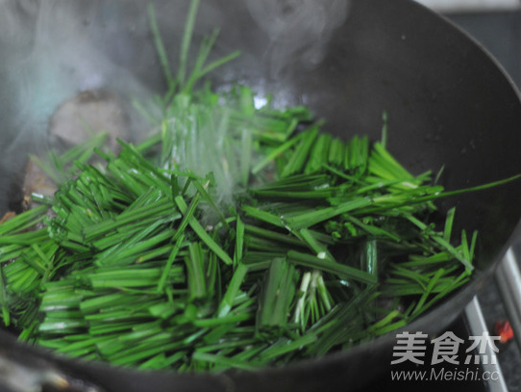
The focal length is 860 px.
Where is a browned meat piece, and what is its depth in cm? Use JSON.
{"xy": [89, 118], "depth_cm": 46.8}
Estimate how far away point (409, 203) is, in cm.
40.5
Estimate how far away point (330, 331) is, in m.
0.360
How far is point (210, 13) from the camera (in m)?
0.480
